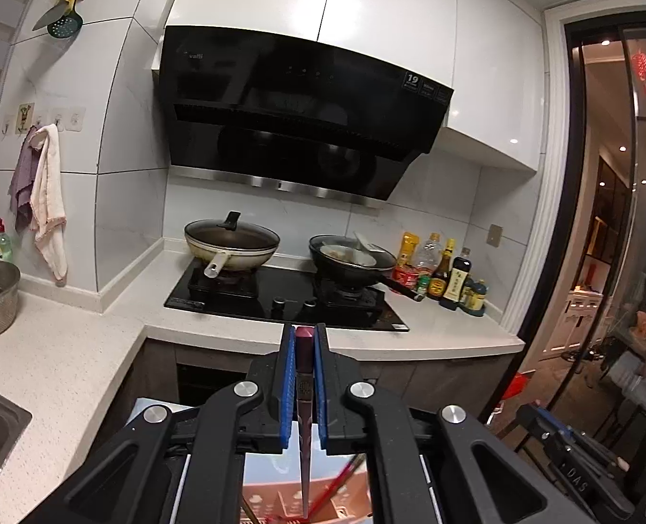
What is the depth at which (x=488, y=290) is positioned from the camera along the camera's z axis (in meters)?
1.22

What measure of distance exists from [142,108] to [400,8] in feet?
2.83

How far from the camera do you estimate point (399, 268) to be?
1259 mm

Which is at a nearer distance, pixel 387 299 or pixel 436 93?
pixel 436 93

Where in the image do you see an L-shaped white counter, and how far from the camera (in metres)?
(63, 356), 0.416 metres

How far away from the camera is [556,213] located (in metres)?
0.89

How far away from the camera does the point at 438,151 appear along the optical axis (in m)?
1.26

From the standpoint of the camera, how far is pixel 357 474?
0.32 m

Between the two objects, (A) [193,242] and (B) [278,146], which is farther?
(B) [278,146]

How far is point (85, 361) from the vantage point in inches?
17.10

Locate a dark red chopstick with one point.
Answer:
[305, 390]

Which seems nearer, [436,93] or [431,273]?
[436,93]

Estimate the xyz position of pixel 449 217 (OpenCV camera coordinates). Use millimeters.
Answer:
(638, -218, 1382)

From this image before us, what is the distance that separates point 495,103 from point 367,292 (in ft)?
2.88

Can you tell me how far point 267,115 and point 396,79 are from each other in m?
0.41

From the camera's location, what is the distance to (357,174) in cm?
109.8

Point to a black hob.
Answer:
(285, 298)

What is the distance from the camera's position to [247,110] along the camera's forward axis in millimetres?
767

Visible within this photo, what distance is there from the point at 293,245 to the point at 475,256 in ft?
2.94

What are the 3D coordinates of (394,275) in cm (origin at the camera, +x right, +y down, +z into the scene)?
(30.6, 5.8, 123.9)
